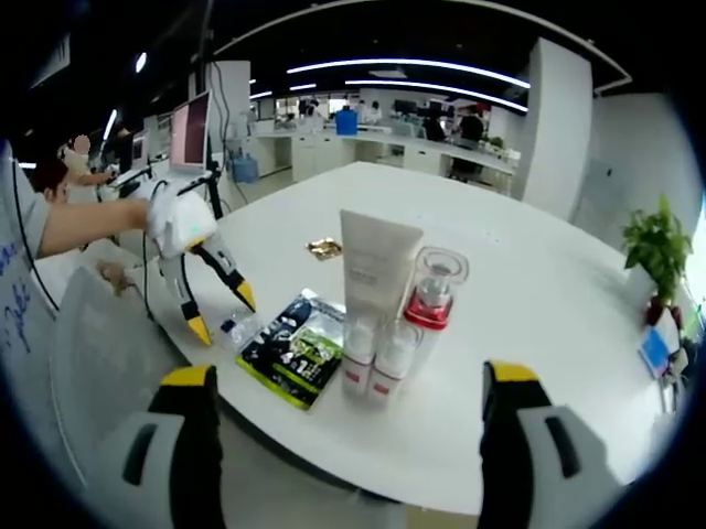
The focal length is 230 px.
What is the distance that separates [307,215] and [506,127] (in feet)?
17.753

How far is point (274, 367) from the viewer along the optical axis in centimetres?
24.4

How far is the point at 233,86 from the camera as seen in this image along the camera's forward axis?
2.999 m

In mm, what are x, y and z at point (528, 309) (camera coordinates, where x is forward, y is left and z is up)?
(318, -325, -83)

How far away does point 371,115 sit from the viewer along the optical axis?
460.9 centimetres

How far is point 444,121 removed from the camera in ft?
11.288

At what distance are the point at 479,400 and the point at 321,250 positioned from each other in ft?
1.223

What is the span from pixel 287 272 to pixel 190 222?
8.43 inches

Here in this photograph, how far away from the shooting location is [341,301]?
0.343 metres

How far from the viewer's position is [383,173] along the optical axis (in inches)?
38.24

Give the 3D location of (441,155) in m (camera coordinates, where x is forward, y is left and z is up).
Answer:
(2.055, -0.954, 1.100)

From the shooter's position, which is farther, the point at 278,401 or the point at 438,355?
the point at 438,355

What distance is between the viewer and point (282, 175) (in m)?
3.440

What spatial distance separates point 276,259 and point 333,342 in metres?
0.216

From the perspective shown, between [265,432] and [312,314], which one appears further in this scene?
[312,314]

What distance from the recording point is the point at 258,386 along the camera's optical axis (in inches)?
8.79

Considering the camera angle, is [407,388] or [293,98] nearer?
[407,388]

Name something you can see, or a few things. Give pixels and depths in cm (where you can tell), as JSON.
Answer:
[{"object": "tall white tube", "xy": [374, 270], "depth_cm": 16.5}, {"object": "round white table", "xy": [552, 331]}]
